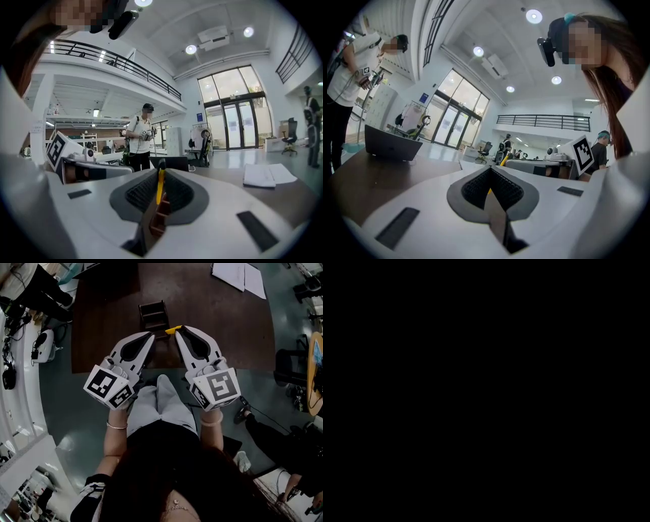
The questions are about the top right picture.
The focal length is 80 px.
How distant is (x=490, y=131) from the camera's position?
18.590 feet

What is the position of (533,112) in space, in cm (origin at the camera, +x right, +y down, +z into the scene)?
(273.6, -97.1, 428.3)

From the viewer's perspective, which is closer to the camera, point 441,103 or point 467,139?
point 441,103

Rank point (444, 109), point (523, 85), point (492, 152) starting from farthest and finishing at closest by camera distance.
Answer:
1. point (492, 152)
2. point (523, 85)
3. point (444, 109)

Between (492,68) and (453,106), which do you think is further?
(453,106)

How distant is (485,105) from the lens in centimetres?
539.4

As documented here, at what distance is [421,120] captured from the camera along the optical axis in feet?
8.617

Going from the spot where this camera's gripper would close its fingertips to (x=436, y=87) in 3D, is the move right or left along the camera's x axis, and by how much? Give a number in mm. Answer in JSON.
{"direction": "left", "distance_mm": 2487}

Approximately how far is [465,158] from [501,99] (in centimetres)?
471.4

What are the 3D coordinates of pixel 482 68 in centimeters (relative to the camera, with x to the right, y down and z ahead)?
(-35.6, -378.4, 406.1)

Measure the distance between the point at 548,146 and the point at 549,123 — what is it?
224.2 cm

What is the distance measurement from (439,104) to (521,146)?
739.6 centimetres

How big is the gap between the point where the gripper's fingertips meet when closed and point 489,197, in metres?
0.463

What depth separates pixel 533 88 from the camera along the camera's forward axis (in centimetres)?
439.5

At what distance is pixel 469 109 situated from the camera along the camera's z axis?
4588 mm

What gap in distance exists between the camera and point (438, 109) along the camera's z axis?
11.224ft

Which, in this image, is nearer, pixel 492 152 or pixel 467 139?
pixel 467 139

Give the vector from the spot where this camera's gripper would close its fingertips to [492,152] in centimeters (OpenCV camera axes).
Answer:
(31.0, 187.9, 592.6)

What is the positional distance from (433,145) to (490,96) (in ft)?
15.755

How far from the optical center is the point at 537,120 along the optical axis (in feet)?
12.907

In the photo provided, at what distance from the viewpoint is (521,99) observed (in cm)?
525.7

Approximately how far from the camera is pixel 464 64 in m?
3.372

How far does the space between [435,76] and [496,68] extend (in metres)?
3.176

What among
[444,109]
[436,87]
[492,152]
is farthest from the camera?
[492,152]

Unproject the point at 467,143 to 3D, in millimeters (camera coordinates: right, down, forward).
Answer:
(-1350, 960, 4683)

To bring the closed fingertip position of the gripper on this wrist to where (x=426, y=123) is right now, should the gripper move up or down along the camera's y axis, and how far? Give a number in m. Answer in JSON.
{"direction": "up", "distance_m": 0.138}

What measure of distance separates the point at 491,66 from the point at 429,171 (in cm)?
483.8
